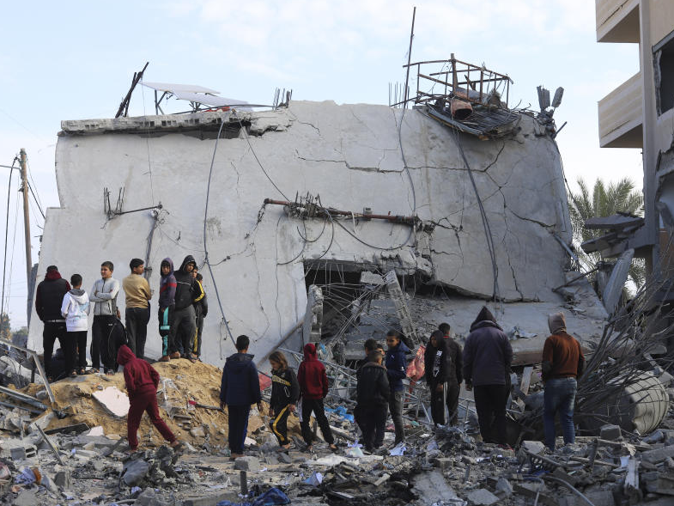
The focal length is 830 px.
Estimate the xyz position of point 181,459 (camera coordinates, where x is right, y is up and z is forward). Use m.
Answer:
(-1.76, -2.34, 9.40)

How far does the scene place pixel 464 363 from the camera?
944 cm

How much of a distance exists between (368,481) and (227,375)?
2642mm

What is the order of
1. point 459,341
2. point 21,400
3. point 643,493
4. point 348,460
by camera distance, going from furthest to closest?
1. point 459,341
2. point 21,400
3. point 348,460
4. point 643,493

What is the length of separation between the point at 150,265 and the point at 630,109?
50.1 feet

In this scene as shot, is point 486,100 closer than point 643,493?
No

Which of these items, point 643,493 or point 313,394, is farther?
point 313,394

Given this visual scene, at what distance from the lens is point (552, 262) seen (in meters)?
18.1

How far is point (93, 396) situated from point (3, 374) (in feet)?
9.61

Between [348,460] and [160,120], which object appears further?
[160,120]

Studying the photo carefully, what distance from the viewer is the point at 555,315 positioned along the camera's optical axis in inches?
341

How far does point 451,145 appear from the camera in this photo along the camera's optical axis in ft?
61.1

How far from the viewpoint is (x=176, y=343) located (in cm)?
1216

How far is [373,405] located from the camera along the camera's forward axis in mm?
9665

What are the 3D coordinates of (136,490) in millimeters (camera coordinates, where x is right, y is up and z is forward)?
(-1833, -2163, 7565)

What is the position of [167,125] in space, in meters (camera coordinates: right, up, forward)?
(-3.46, 2.60, 17.01)

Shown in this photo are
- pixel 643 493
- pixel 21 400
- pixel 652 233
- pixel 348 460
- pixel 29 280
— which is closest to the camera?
pixel 643 493

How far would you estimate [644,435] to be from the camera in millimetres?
10814

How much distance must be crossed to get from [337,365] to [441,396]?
3.95 metres

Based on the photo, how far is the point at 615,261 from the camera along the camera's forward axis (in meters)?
18.0

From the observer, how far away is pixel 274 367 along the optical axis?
9.85m

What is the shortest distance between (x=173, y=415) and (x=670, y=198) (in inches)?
606

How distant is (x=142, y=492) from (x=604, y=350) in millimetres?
6119
